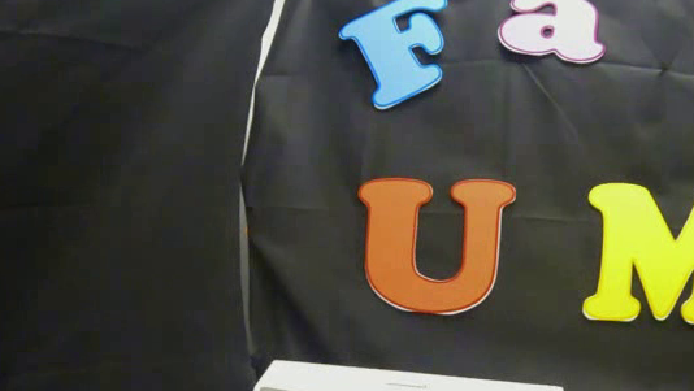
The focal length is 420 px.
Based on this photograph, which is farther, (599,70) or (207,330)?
(207,330)

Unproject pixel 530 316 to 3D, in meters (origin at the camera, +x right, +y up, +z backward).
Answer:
(0.328, -0.242, -0.661)

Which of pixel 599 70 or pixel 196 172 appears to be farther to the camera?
pixel 196 172

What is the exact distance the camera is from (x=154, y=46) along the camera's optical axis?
0.801 m

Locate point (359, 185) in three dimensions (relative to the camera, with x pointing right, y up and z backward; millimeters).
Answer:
(25, 25, -883)

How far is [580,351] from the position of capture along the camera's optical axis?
0.604m

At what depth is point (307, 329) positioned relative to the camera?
0.848 m

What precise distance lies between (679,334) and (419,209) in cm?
57.8

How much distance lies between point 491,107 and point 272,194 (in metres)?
0.520

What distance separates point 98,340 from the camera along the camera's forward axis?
63.9cm

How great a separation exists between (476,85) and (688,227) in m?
0.533

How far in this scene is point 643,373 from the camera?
537mm

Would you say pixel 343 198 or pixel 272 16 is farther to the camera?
pixel 272 16

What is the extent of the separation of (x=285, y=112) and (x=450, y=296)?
0.617m

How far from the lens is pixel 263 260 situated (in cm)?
92.3

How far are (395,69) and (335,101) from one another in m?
0.158

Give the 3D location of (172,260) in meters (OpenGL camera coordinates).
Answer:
(-0.366, -0.128, -0.798)

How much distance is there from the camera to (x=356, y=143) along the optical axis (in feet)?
2.994

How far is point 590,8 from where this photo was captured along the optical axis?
72.8cm

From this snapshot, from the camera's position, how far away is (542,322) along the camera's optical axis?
2.127ft

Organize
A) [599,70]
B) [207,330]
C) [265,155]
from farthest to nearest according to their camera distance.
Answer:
[265,155] → [207,330] → [599,70]

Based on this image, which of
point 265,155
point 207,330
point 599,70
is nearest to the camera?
point 599,70

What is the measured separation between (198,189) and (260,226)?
0.587ft
